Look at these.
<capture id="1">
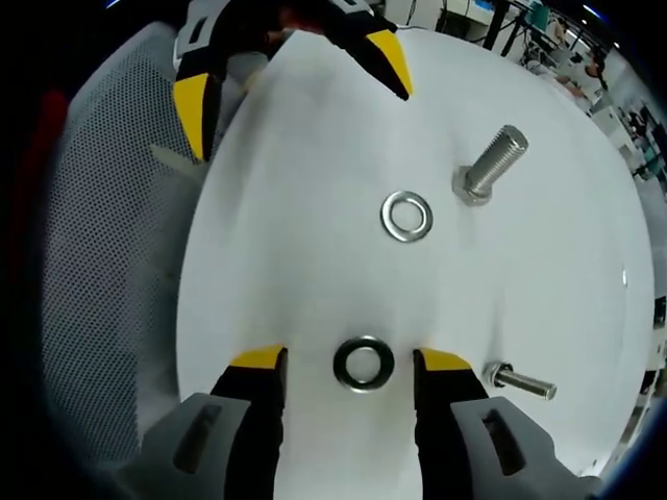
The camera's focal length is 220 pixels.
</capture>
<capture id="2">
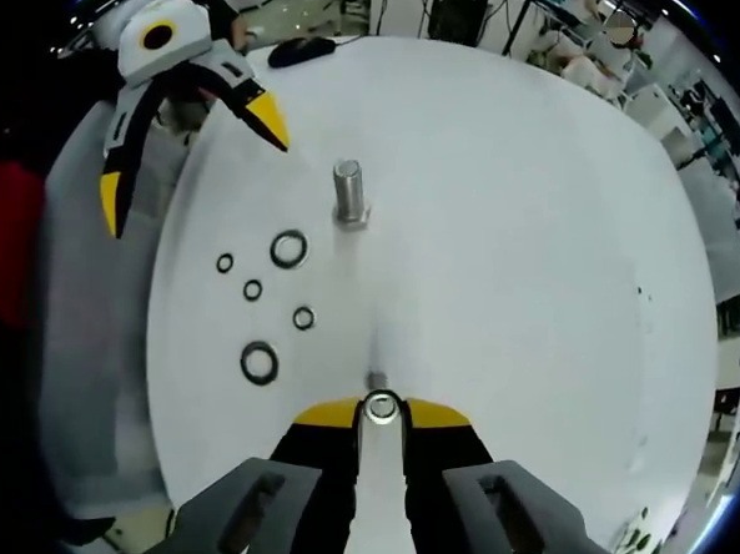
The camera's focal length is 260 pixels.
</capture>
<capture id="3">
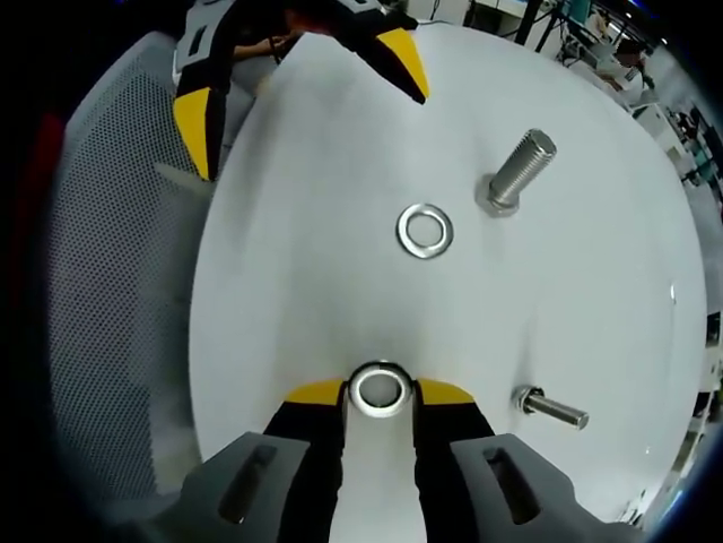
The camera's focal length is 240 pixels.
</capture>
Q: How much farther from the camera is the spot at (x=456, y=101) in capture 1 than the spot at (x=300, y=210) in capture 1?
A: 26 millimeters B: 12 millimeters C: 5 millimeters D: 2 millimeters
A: A
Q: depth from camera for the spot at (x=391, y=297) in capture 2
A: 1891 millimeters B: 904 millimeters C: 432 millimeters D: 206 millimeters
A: D
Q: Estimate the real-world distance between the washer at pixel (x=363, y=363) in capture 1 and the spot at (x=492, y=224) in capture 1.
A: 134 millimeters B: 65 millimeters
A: A
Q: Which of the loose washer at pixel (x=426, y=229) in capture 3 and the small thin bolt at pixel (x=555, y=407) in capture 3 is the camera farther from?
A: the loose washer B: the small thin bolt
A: A
